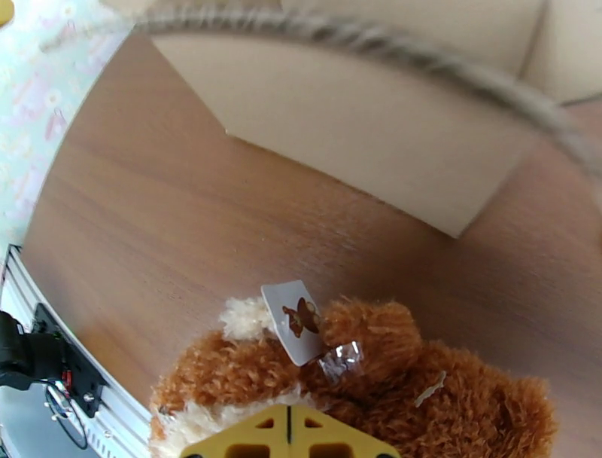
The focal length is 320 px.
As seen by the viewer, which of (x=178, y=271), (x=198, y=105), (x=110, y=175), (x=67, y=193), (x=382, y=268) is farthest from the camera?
(x=67, y=193)

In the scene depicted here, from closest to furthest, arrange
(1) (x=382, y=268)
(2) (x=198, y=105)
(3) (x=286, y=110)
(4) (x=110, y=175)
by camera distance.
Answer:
(3) (x=286, y=110)
(1) (x=382, y=268)
(2) (x=198, y=105)
(4) (x=110, y=175)

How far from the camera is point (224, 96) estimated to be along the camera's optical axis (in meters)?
0.197

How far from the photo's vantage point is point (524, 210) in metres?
0.201

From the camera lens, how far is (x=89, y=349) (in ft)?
1.010

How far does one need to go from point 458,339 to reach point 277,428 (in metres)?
0.184

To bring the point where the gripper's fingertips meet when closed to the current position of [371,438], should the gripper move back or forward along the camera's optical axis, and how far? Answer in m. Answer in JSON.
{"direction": "back", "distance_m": 0.023}

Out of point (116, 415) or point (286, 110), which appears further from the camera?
point (116, 415)

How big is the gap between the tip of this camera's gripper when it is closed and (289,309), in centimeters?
4.2

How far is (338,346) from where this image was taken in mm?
113

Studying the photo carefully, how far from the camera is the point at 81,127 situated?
1.299 feet

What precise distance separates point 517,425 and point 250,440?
10.0 centimetres

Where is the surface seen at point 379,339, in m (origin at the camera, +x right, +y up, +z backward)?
(0.034, -0.033, -0.112)

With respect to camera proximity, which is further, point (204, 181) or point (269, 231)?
point (204, 181)

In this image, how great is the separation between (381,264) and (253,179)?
0.132m

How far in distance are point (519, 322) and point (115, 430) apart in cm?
42.4

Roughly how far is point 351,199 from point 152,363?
0.786 feet

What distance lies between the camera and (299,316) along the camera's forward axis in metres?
0.123

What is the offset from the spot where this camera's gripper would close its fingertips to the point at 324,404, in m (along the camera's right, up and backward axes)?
(0.010, -0.006, -0.014)

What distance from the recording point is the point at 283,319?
0.116 meters

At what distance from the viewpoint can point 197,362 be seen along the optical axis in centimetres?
11.5

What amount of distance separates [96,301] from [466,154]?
1.227 feet

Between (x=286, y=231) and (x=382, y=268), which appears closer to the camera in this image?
(x=382, y=268)

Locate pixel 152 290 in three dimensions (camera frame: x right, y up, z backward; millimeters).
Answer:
(-135, -38, -289)

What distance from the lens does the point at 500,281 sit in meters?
0.200

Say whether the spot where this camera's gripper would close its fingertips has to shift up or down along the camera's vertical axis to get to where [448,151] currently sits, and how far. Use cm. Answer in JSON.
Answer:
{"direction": "up", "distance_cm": 9.3}

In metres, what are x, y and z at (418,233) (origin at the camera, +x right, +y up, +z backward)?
(0.098, 0.014, -0.226)
